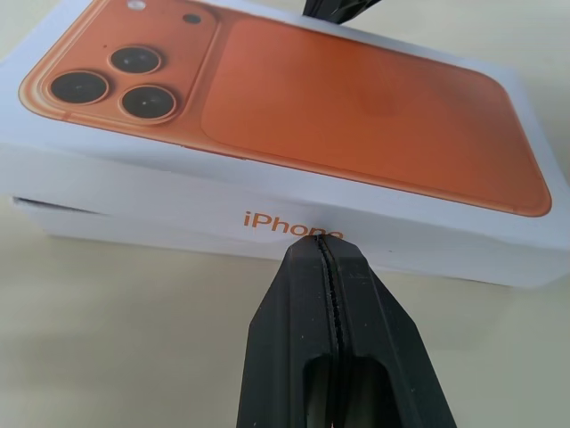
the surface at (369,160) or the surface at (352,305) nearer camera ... the surface at (352,305)
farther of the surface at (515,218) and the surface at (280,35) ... the surface at (280,35)
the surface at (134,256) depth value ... 0.12 meters
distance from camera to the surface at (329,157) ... 0.10 meters
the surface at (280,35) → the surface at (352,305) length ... 0.10 meters
